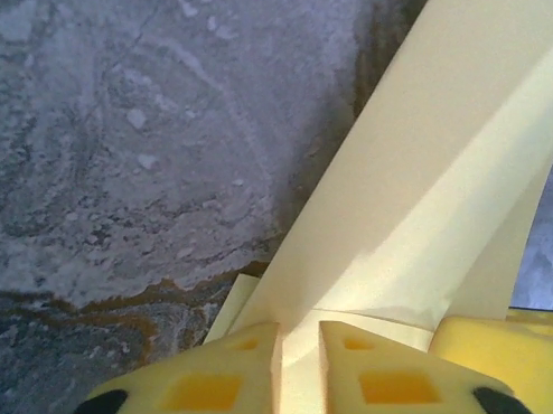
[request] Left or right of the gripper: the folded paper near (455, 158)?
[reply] Right
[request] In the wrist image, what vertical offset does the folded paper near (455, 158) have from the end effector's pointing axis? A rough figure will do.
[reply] Up 31 mm
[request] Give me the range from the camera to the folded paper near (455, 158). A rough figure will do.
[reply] Around 105 mm
